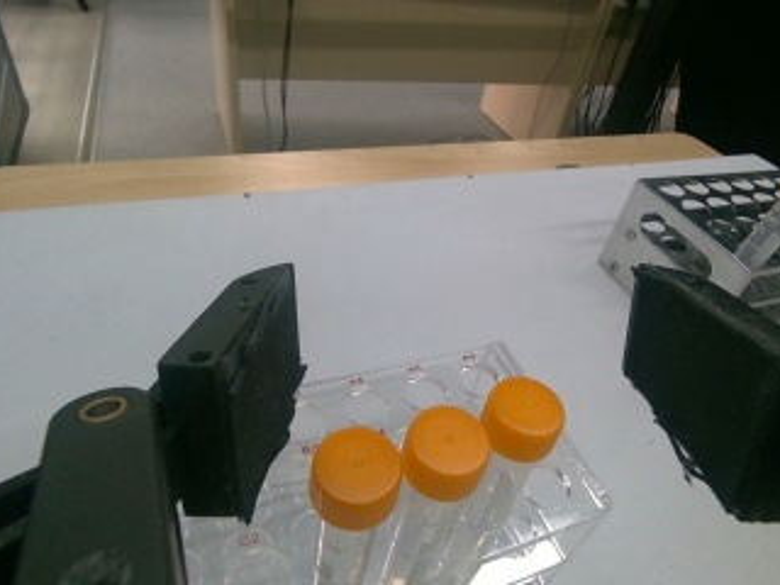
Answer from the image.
To grasp the orange cap at (357,469), the gripper must open about 2.0 centimetres.
